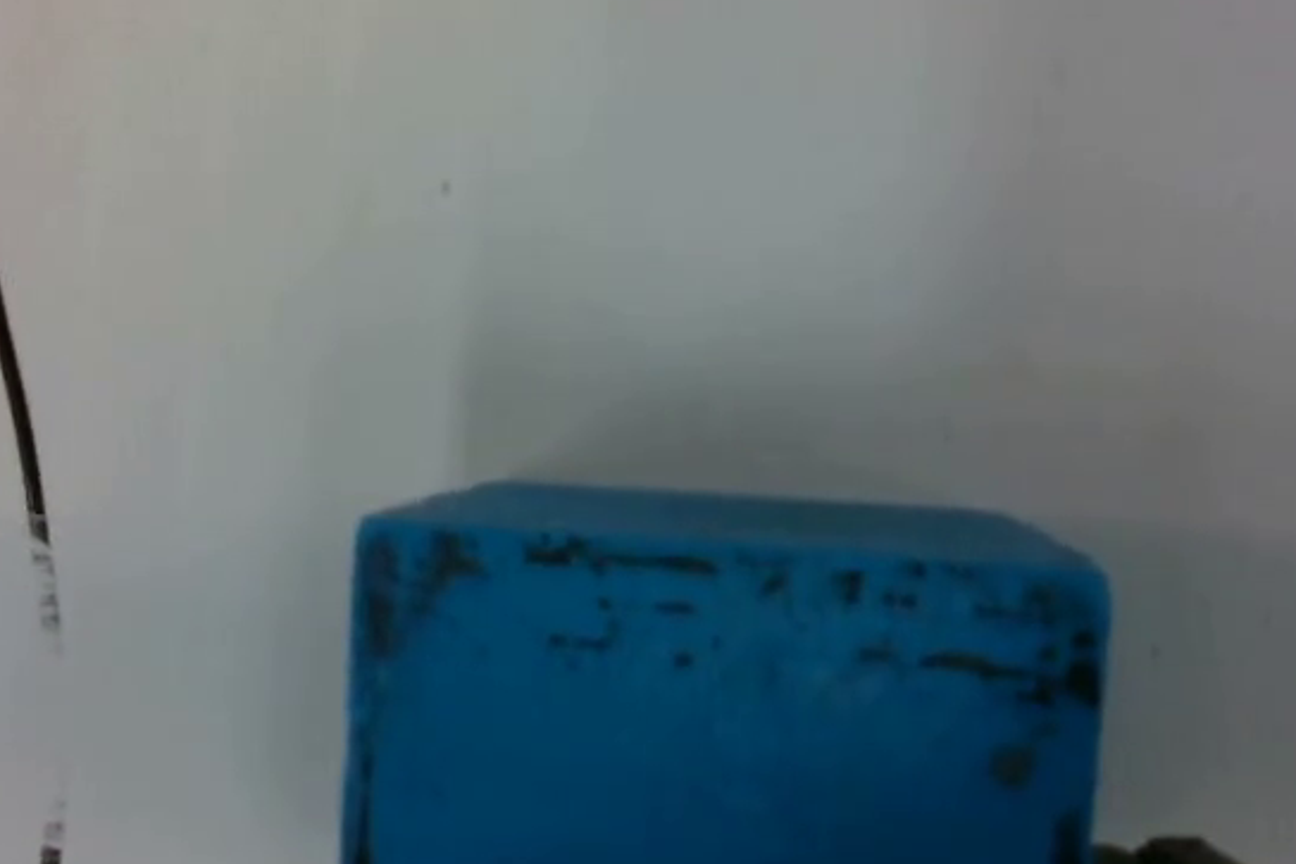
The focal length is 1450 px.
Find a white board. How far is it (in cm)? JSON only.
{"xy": [644, 208], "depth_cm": 14.6}
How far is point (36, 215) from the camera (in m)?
0.156
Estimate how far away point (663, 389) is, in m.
0.147
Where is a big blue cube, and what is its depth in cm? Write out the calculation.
Position in the image: (725, 789)
Opposite edges: (346, 780), (1093, 813)
Apparent size = √((1093 - 346)² + (813 - 780)²) = 748 px
Real size ≈ 5.0 cm
Distance = focal length · real size / apparent size = 1450 · 5.0 / 748 = 9.7 cm
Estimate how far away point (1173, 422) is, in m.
0.139
